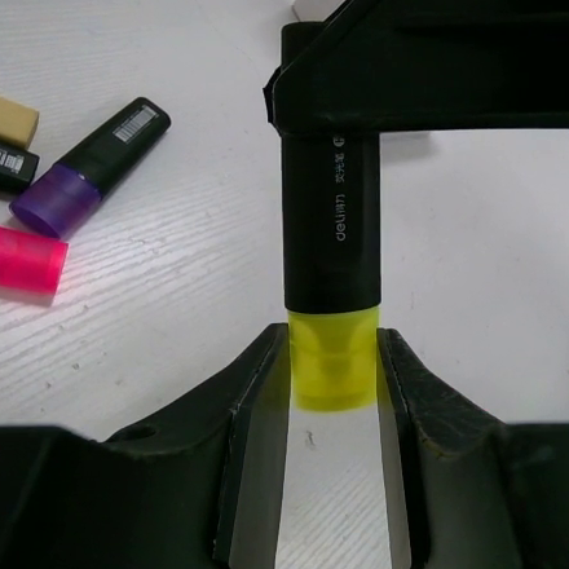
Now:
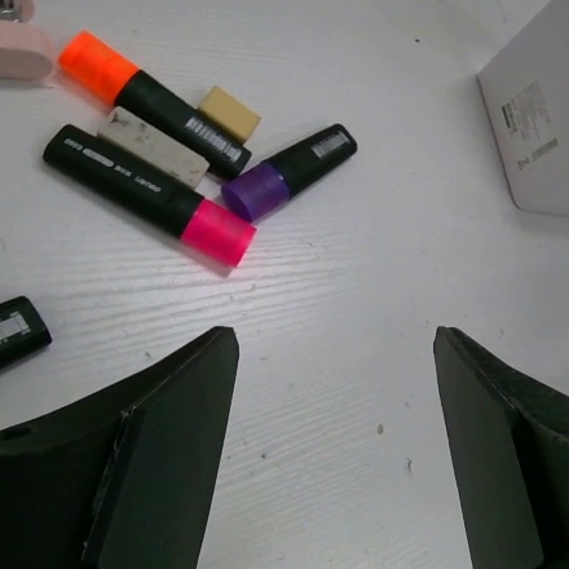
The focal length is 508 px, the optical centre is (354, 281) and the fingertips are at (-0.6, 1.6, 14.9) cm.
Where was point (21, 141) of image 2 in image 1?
out of view
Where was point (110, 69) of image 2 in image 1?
out of view
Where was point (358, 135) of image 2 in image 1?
[169, 104]
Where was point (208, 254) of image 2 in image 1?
[15, 287]
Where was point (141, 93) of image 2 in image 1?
out of view
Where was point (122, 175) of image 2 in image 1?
out of view
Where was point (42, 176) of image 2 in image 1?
out of view
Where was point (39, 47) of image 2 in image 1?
out of view
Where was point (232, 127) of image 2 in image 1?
[3, 131]
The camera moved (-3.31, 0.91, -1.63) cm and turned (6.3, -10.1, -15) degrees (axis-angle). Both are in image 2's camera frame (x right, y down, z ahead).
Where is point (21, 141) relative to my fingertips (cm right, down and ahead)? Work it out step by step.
Match in image 1: out of view, so can't triangulate
Depth by eye ≈ 23.9 cm
Right of the camera ≈ -15.9 cm
Down from the camera ≈ -6.7 cm
Offset = (right, down, depth) - fingertips = (-15.9, -6.7, 23.9) - (-0.6, 1.6, 14.9) = (-15.3, -8.3, 9.0) cm
If I closed now, would that point be between the fingertips? no
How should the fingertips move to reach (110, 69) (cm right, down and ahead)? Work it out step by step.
Match in image 1: out of view, so can't triangulate
Depth by eye ≈ 25.8 cm
Right of the camera ≈ -12.5 cm
Down from the camera ≈ -10.9 cm
Offset = (right, down, depth) - fingertips = (-12.5, -10.9, 25.8) - (-0.6, 1.6, 14.9) = (-11.9, -12.5, 10.9) cm
If I closed now, would that point be between the fingertips? no
